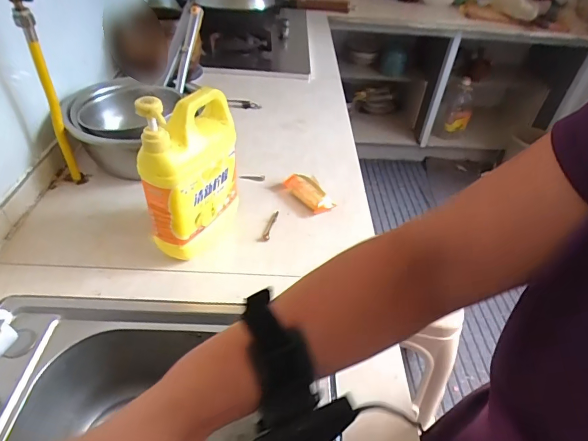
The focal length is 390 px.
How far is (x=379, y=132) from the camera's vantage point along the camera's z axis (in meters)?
2.177

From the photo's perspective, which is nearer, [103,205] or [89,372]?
[89,372]

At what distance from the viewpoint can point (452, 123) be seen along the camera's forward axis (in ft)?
7.105

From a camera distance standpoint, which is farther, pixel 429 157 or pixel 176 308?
pixel 429 157

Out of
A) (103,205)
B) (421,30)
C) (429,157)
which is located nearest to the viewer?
(103,205)

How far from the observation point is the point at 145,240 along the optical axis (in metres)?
0.628

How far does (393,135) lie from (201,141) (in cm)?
188.5

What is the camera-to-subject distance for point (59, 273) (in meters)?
0.559

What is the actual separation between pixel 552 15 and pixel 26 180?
2071mm

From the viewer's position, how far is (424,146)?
2200 millimetres

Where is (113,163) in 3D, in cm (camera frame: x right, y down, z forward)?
(-31.7, -9.9, 68.9)

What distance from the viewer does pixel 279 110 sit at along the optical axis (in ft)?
3.267

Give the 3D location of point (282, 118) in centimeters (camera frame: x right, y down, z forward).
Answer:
(-2.8, -25.3, 97.3)

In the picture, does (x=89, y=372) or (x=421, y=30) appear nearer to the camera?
(x=89, y=372)

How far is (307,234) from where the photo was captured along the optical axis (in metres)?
0.669

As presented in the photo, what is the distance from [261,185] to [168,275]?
0.833ft

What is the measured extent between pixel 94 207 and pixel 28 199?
0.100 m

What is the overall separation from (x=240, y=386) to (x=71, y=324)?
385 millimetres

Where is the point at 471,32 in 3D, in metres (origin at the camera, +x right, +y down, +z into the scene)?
(0.781, -0.829, 1.731)

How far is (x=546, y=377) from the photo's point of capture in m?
0.221

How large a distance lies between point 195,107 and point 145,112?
3.00 inches

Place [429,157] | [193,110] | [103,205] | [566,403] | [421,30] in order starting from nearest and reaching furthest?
1. [566,403]
2. [193,110]
3. [103,205]
4. [421,30]
5. [429,157]

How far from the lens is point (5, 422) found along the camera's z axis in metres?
0.426
